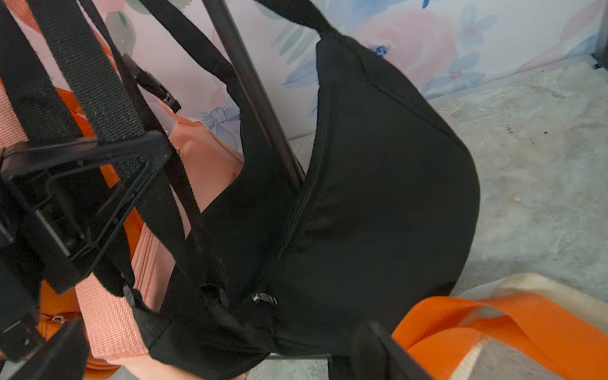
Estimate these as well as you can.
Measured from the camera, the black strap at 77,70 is 149 millimeters away.
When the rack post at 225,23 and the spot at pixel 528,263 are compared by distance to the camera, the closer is the rack post at 225,23.
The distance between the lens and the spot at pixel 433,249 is 350 millimeters.
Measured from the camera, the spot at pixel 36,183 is 132 millimeters away.
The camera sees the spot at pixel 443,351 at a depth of 340 millimeters.
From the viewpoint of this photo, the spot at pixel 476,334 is 335 millimeters away.
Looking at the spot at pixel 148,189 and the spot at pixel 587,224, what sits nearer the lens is the spot at pixel 148,189.
